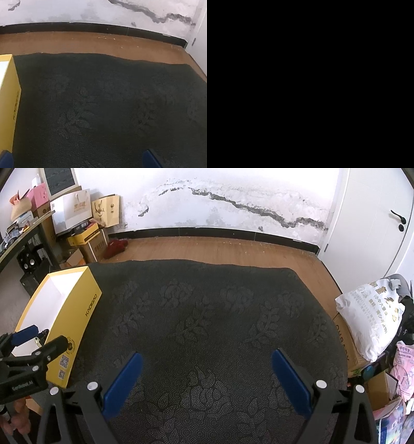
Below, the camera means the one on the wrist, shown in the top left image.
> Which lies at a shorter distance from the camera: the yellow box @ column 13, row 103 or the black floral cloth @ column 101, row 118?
It looks like the yellow box is nearer.
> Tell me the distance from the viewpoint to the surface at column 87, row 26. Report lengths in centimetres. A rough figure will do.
That's 158 cm.
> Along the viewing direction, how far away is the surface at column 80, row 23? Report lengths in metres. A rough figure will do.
Looks like 1.54 m.
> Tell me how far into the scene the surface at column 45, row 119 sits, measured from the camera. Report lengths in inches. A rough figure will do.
It's about 12 in away.
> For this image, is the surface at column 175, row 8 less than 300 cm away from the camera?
Yep.
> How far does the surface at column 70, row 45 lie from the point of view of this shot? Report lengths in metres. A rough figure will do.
It's about 1.39 m away.
